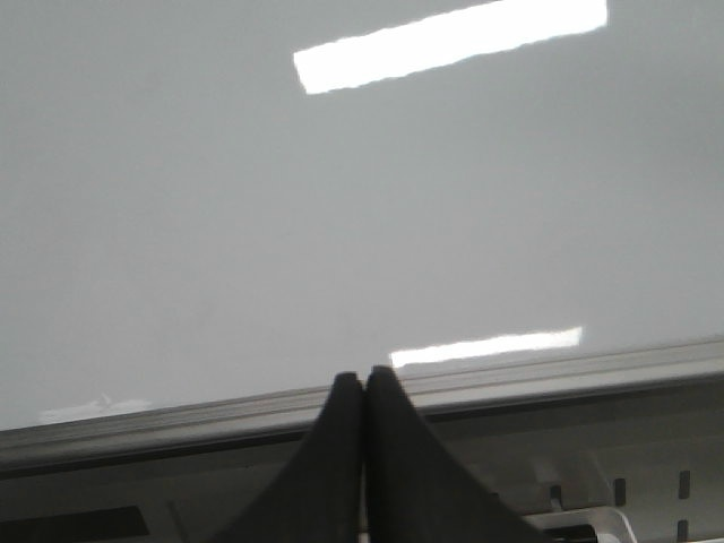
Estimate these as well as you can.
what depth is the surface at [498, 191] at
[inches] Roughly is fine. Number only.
12
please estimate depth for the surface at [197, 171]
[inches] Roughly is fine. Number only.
13
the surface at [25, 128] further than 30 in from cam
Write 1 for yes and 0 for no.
0
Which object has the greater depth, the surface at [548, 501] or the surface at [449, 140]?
surface at [548, 501]
